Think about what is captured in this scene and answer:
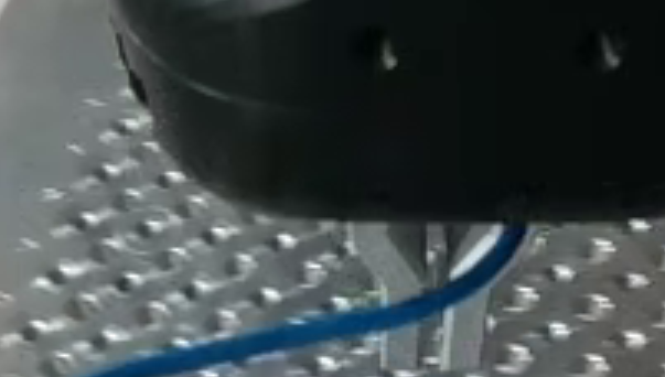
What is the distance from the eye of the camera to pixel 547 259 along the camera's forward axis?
0.283 metres

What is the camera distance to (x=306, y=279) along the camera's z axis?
284mm

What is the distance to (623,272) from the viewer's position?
0.279 metres

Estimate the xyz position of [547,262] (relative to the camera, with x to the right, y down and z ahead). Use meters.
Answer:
(0.061, 0.021, 0.282)

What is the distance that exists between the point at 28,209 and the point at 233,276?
0.069m

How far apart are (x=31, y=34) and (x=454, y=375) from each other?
0.648 feet

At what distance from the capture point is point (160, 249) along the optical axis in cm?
29.3

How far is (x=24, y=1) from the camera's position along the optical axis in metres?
0.372

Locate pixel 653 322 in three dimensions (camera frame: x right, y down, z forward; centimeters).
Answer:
(8.7, 3.6, 26.7)

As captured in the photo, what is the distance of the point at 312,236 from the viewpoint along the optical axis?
0.293 metres

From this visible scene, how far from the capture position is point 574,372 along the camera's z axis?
0.859ft

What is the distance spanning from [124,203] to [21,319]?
0.048 m

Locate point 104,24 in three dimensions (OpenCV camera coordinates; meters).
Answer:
(-0.080, -0.057, 0.361)

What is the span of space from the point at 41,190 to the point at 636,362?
0.596 ft

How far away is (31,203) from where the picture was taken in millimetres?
307

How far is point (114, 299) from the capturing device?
282mm
